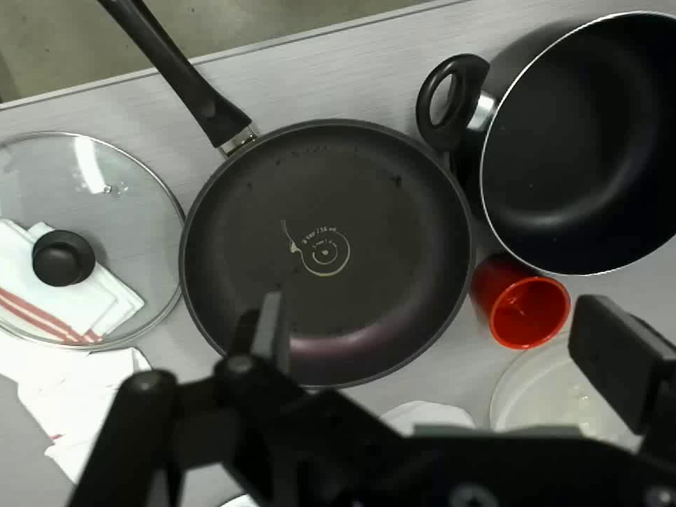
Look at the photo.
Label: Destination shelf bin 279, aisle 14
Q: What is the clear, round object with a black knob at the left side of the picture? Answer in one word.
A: Lid
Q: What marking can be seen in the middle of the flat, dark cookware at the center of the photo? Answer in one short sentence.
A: It has a pale spiral-like design with small writing.
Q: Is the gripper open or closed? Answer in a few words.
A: It is open
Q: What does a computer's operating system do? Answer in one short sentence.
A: It manages the computer's hardware and lets other programs run.
Q: Give me the range from the camera to pixel [388, 291]. Report lengths in millimeters. Leave out the unit.
A: 616
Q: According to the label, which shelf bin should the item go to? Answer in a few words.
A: Bin 279
